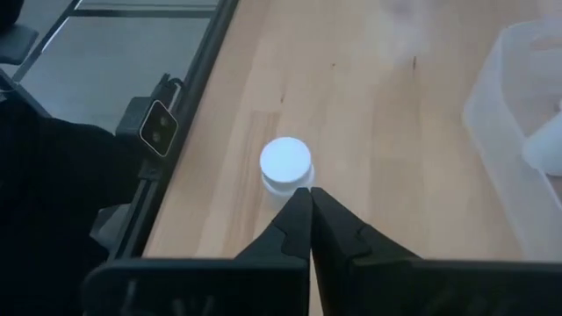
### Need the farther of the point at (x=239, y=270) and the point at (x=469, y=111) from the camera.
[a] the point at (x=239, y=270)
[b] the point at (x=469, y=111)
b

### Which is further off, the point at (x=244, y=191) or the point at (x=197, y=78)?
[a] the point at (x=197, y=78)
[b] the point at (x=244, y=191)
a

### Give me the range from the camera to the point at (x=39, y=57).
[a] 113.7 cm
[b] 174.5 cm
b

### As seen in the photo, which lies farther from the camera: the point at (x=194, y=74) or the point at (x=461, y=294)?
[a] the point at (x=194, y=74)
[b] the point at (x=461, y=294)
a

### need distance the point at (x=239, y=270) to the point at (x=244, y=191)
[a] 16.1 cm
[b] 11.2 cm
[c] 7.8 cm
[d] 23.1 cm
d

